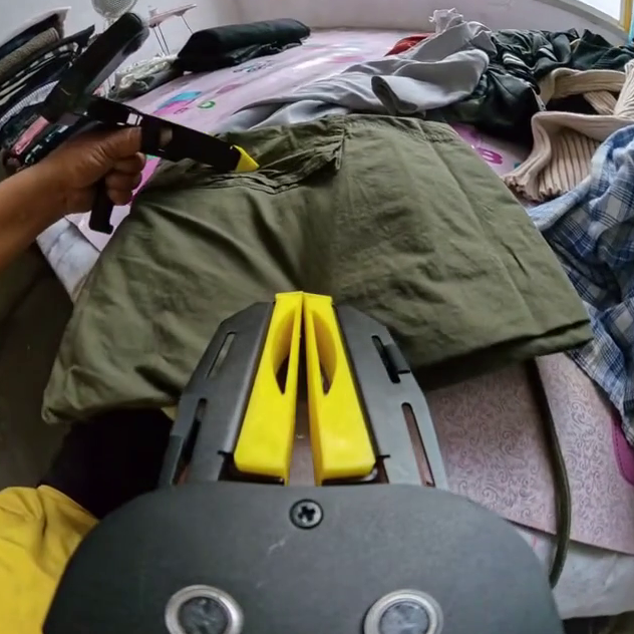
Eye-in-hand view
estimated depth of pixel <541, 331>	0.161 meters
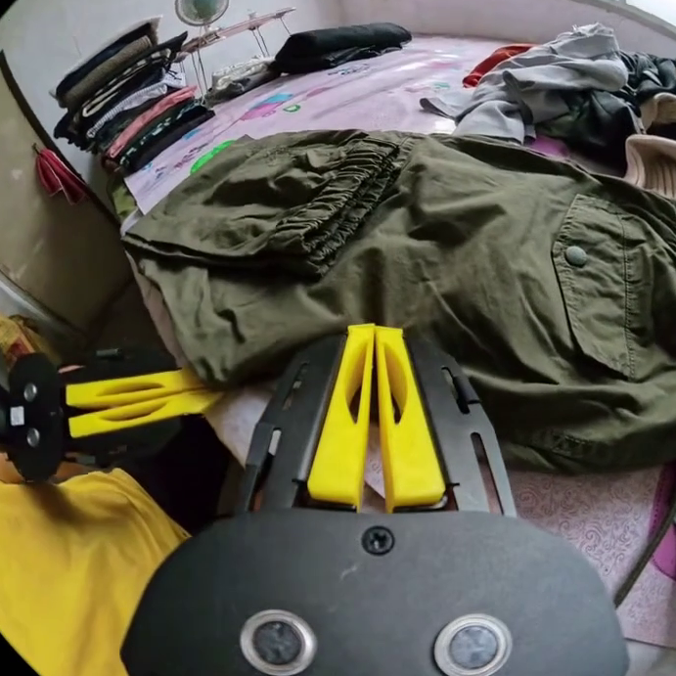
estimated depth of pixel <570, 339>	0.148 meters
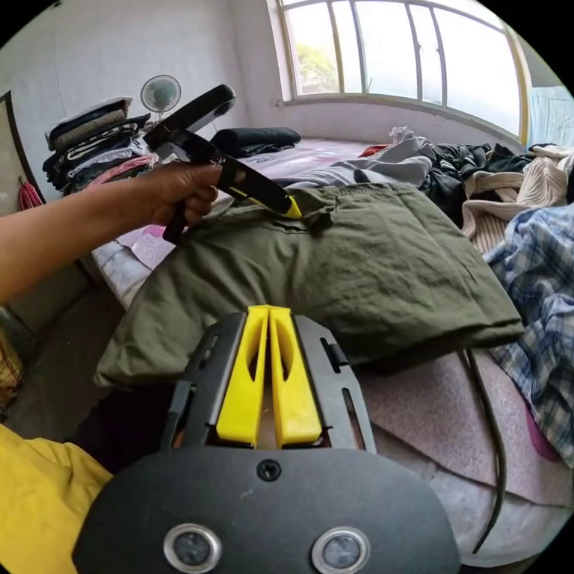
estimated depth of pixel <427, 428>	0.144 meters
